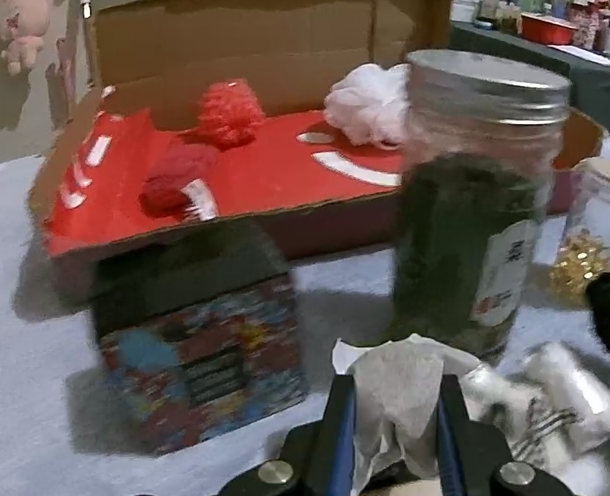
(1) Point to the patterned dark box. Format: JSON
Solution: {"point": [202, 344]}
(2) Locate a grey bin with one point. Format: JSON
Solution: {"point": null}
